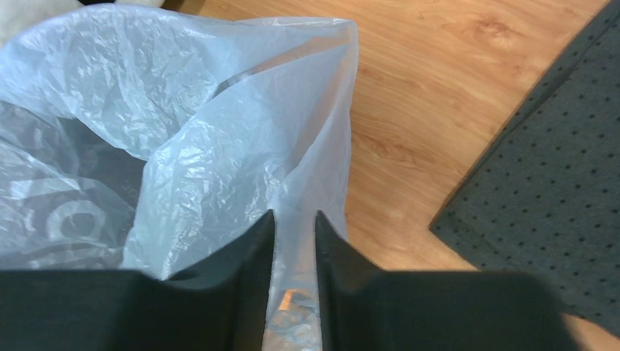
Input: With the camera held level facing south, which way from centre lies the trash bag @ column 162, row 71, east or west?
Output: east
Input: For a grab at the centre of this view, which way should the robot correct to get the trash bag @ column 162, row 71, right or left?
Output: left
